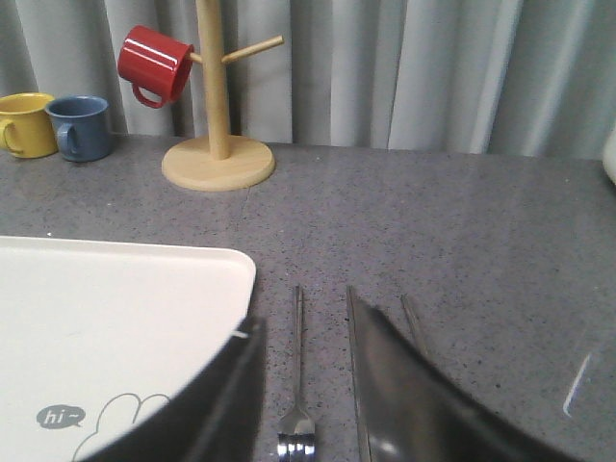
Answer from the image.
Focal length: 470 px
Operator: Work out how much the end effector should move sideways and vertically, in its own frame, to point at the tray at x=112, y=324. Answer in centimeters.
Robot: 16.4 cm to the left, then 14.8 cm down
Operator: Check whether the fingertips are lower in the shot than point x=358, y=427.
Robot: no
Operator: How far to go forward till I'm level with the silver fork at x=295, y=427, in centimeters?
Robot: 15.5 cm
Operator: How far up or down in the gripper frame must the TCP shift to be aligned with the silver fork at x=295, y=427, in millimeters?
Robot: 174 mm down
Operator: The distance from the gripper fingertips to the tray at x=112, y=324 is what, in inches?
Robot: 12.8 in
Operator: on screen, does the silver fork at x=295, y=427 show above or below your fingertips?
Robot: below
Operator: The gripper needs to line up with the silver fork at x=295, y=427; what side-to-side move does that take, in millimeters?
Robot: 10 mm to the left
